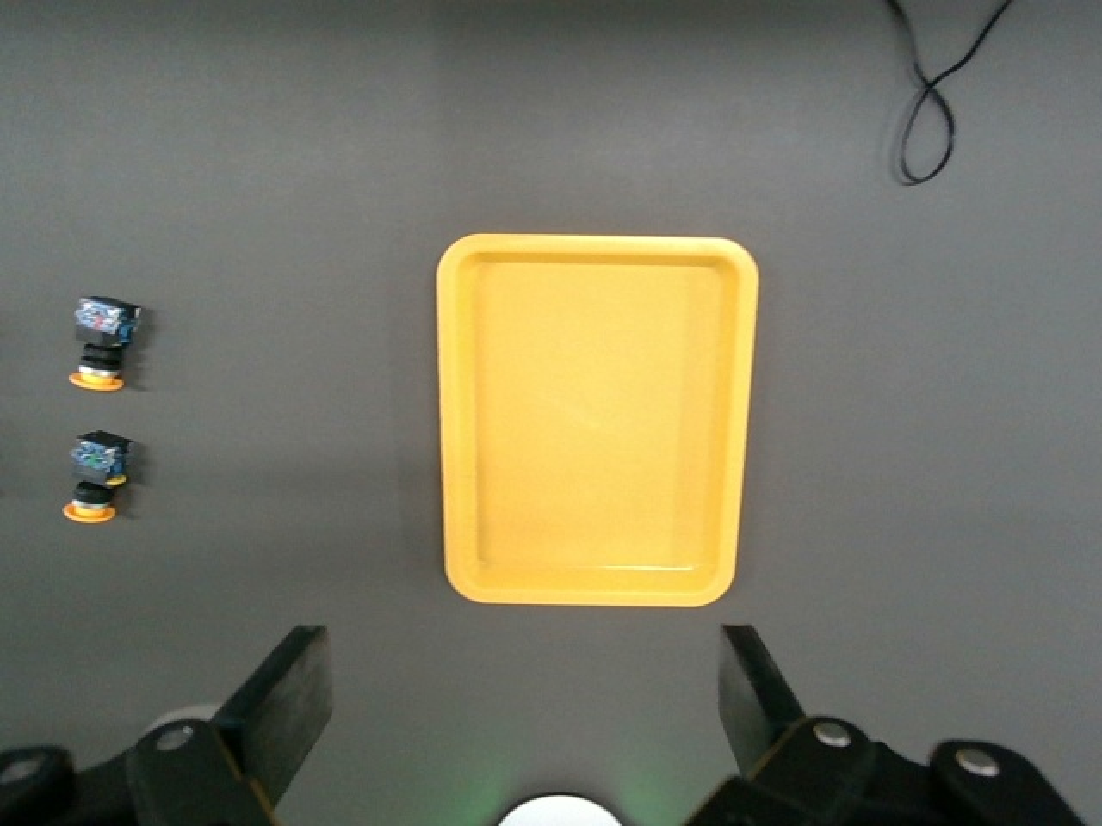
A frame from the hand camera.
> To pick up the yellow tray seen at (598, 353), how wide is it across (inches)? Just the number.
10
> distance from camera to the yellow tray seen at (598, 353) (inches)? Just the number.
23
